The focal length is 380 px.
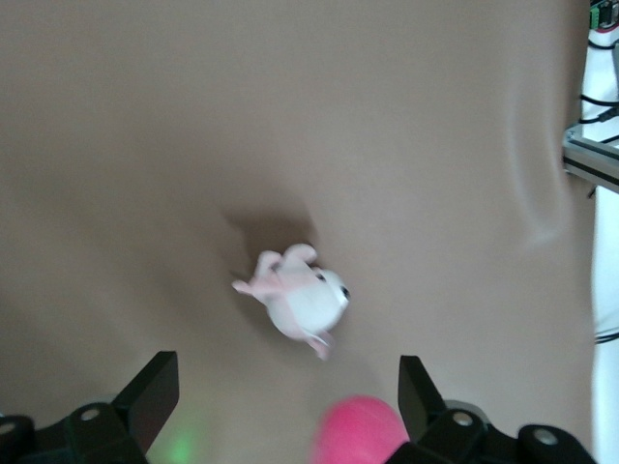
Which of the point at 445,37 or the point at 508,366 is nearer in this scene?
the point at 445,37

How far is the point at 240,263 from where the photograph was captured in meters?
0.616

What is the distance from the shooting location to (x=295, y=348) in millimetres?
720

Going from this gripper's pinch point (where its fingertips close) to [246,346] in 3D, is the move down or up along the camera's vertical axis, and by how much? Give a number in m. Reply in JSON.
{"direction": "down", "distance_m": 0.146}

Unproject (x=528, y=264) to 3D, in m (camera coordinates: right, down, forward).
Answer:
(0.391, 0.051, 0.673)

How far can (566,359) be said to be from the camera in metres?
0.806

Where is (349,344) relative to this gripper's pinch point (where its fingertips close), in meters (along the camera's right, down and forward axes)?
(0.083, 0.149, 0.563)

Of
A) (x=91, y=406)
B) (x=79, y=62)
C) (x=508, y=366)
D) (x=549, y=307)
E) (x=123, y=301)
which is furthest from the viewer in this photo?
(x=508, y=366)

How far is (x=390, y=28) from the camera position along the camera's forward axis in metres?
0.467

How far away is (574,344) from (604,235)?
10.75 inches

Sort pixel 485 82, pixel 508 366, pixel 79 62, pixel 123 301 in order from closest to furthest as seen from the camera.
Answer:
pixel 79 62 < pixel 485 82 < pixel 123 301 < pixel 508 366

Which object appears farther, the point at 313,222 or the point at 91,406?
the point at 313,222

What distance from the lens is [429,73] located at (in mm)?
497

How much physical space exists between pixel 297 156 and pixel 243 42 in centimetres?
16.0

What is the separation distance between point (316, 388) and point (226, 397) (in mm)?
187

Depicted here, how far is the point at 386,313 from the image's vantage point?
69.9 centimetres

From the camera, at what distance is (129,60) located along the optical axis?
0.462 m

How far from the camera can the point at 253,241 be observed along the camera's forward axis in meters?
0.598

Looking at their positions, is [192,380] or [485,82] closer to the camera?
[485,82]

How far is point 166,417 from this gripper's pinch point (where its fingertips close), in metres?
0.051

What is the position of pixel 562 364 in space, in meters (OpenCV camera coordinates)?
(0.548, 0.282, 0.813)

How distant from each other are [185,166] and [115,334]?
35.4cm

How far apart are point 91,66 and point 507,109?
0.556m

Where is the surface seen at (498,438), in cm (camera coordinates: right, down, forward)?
(5.2, 5.7, 10.4)

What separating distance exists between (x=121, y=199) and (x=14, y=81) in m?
0.185

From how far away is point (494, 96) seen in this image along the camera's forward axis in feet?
1.699

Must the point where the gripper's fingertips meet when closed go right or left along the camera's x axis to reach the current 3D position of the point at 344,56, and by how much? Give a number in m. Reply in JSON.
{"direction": "right", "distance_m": 0.052}
